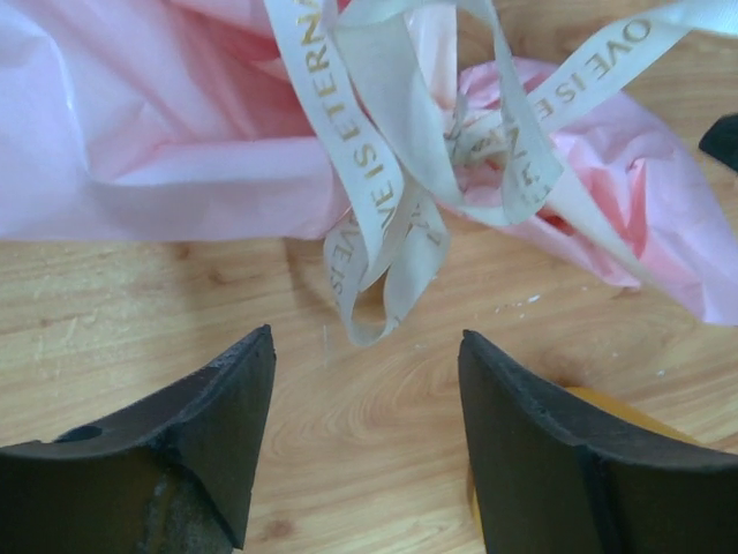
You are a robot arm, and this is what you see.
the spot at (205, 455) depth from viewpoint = 80 millimetres
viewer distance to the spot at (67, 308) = 223 millimetres
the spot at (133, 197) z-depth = 142 millimetres
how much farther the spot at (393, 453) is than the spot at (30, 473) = 244 millimetres
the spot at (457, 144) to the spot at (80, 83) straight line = 149 millimetres
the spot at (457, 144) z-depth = 224 millimetres
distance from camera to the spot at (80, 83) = 128 millimetres
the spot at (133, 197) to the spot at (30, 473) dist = 114 millimetres
